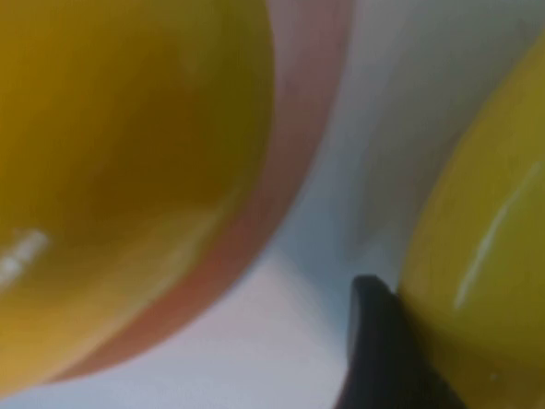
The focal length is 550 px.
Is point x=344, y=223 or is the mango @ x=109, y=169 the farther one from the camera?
Point x=344, y=223
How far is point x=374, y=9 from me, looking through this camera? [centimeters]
12.2 cm
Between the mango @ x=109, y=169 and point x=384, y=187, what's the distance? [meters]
0.063 m
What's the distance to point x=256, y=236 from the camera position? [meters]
0.139 m
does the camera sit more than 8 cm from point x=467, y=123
Yes
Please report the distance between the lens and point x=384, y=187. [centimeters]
13.3 cm
